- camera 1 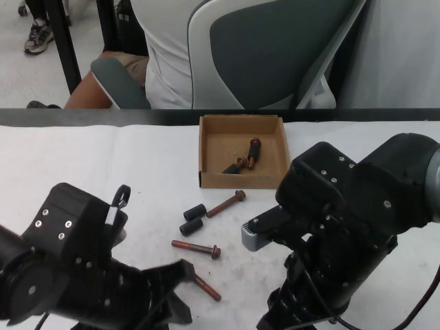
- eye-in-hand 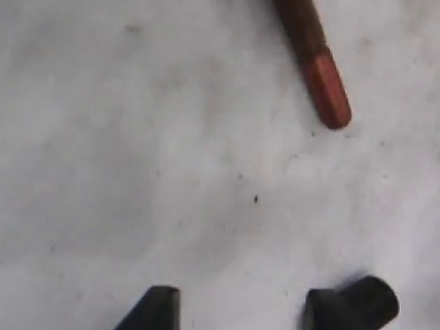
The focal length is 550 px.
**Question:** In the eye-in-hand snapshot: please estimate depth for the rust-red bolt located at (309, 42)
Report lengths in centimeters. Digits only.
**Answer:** 15.1

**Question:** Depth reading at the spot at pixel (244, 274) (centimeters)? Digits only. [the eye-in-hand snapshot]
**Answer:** 16.8

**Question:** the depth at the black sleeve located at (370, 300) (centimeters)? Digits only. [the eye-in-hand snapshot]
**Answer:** 19.1

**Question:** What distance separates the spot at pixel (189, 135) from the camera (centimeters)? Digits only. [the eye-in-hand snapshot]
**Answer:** 14.4

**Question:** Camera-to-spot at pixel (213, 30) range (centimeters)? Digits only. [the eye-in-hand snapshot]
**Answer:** 14.1

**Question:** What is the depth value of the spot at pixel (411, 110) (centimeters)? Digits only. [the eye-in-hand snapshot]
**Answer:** 19.7

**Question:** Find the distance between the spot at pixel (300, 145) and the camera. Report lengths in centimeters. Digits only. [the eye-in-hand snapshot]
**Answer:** 16.9

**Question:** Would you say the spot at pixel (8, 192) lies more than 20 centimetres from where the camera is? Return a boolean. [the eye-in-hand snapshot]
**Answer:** false

